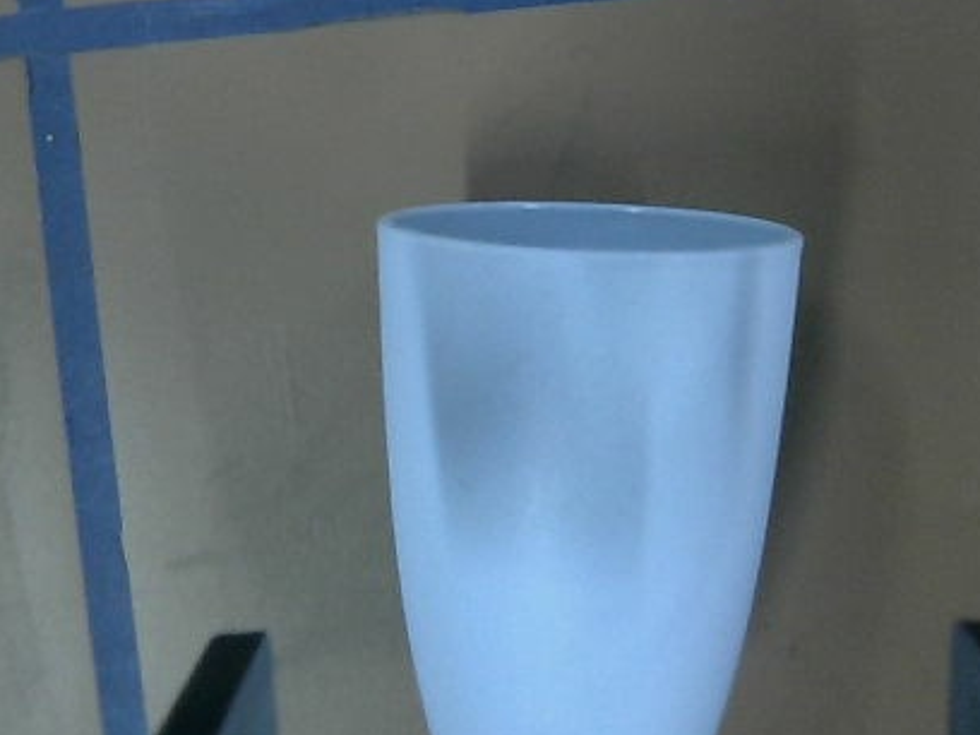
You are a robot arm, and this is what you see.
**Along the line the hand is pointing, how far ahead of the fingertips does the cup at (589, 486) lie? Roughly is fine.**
3 centimetres

